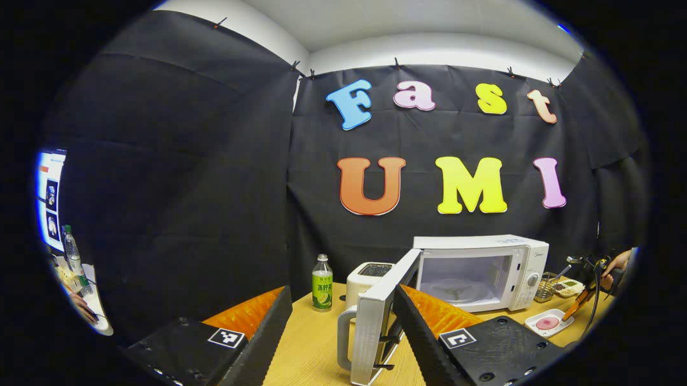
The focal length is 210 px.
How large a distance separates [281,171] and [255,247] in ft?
1.458

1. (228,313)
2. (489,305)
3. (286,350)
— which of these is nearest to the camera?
(228,313)

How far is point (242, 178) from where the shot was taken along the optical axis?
0.811 metres

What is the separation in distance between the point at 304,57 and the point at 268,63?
1427 millimetres

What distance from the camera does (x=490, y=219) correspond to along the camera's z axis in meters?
0.785

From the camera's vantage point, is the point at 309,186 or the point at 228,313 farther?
the point at 309,186

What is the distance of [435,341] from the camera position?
61 mm

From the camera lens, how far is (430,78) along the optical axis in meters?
0.966

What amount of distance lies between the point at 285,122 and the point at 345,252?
849 mm

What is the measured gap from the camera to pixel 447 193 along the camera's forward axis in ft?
2.843

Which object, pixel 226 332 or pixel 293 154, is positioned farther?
pixel 293 154

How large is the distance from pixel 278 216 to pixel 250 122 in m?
0.540

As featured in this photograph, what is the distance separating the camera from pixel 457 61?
0.936 metres

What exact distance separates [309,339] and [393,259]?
0.607 metres

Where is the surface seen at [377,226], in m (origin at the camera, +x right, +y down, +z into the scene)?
(0.158, 0.176, 0.923)

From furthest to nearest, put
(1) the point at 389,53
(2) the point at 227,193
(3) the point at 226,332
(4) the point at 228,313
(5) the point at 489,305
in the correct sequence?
(1) the point at 389,53
(2) the point at 227,193
(5) the point at 489,305
(4) the point at 228,313
(3) the point at 226,332

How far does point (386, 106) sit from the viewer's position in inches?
40.05

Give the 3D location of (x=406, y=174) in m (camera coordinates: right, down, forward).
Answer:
(0.297, -0.100, 0.932)

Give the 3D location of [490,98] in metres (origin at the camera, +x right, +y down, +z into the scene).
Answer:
(0.847, -0.647, 0.845)

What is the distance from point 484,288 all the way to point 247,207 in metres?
0.993

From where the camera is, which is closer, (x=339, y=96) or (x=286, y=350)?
(x=286, y=350)

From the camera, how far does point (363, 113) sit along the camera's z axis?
1044 millimetres

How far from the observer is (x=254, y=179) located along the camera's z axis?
34.11 inches
